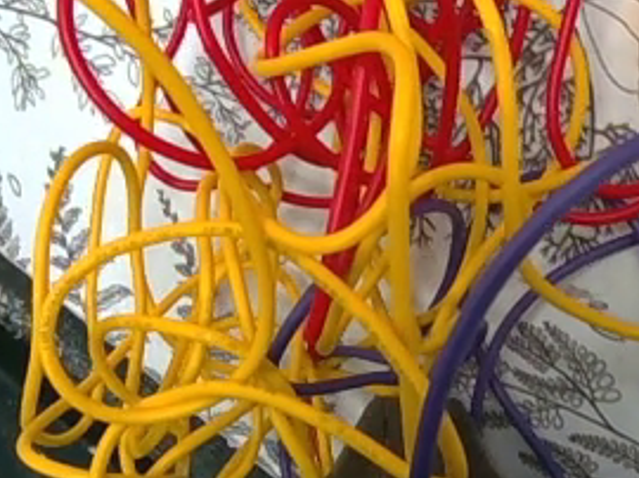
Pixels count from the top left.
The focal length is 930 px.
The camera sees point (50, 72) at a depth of 19.7 centimeters.
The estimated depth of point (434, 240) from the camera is 15.0 centimeters.
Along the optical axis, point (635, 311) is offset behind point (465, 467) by 2.4 centimeters.
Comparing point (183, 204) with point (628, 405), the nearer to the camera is point (628, 405).
